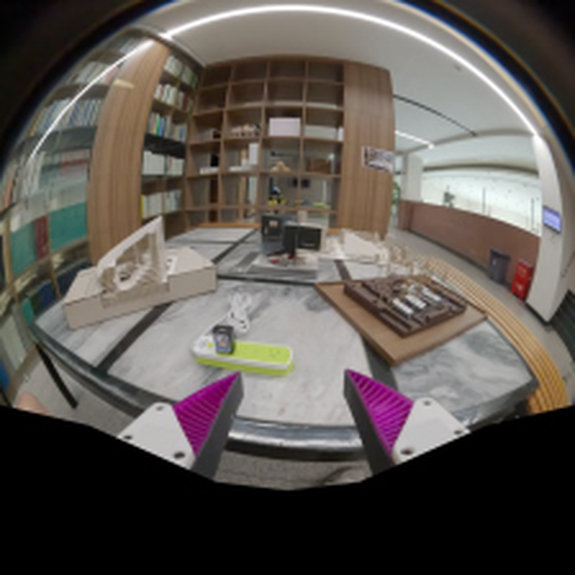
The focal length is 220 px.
Q1. How far off is pixel (314, 352) from whoever took this picture (cm)? Roughly is fine.
A1. 47 centimeters

Q2. Tell me the distance between pixel (304, 137) and pixel (198, 193). Answer in cm. Roughly is fine.
A2. 190 centimeters

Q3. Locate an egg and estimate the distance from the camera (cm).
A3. I don't see an egg.

